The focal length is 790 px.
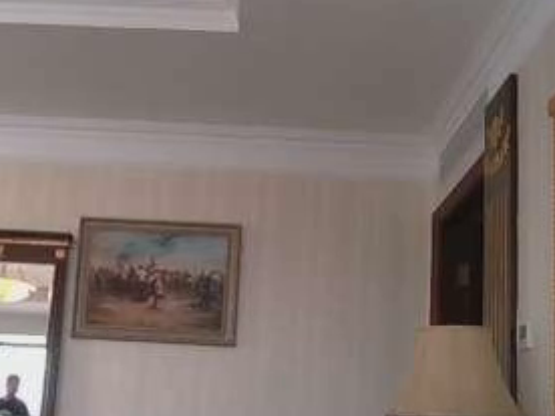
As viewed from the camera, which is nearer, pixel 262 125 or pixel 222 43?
pixel 222 43

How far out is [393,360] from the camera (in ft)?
12.32

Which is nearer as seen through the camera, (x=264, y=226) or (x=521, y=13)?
(x=521, y=13)

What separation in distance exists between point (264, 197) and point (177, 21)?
112.4 centimetres

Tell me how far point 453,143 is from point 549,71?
1.17 m

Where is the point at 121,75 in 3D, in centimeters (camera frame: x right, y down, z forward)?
(-68.9, -57.8, 352.7)

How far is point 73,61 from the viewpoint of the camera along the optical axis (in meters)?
3.42

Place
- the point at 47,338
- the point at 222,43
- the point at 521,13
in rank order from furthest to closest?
the point at 47,338 > the point at 222,43 > the point at 521,13

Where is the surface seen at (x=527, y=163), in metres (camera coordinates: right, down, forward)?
(0.815, -0.137, 2.699)

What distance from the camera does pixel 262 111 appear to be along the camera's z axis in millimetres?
3853

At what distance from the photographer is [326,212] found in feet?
13.01

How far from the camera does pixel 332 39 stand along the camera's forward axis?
3212mm

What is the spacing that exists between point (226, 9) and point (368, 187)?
1.28m

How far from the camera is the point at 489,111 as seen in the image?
3.07 metres

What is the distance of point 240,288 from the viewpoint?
3827 mm

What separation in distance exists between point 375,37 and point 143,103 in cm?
118.1

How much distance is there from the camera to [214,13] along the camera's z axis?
3.13 metres

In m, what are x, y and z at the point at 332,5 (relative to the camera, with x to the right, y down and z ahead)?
(0.192, -0.721, 2.981)

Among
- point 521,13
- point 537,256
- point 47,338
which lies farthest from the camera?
point 47,338

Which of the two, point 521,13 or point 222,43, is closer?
point 521,13

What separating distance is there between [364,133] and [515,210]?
1.39 meters

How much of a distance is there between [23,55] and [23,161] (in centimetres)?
74.1

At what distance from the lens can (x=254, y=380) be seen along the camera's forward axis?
3696mm
